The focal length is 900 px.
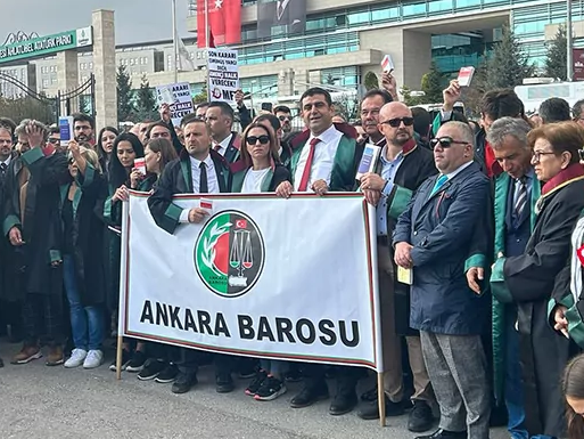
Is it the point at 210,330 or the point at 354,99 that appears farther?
the point at 354,99

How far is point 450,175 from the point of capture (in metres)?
5.68

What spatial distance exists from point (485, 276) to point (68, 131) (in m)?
8.30

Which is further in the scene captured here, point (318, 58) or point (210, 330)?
point (318, 58)

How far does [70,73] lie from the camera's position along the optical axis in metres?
33.1

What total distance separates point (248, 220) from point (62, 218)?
2.25m

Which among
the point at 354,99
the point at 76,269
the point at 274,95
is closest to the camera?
the point at 76,269

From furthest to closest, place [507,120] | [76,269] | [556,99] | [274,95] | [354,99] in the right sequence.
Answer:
[274,95] > [354,99] > [76,269] > [556,99] > [507,120]

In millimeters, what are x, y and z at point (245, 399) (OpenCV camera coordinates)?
(-355, 1360, 6785)

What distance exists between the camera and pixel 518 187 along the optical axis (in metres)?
5.49

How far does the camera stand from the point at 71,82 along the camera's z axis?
108ft

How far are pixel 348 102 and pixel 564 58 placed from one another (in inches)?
469

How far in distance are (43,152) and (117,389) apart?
238 cm

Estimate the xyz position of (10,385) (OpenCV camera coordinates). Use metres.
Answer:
(-2.30, 1.36, 7.21)

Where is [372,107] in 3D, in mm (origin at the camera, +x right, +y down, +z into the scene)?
(578, -806, 6625)

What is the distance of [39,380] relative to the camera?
24.2 ft

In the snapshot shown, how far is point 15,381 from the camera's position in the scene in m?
7.36

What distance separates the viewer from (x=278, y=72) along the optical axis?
7720 cm

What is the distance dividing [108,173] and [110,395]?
2046 mm

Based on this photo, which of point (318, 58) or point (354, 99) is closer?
point (354, 99)

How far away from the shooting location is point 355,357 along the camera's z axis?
20.1 ft

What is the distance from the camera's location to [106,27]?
30199 mm

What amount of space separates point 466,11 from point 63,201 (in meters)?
64.4
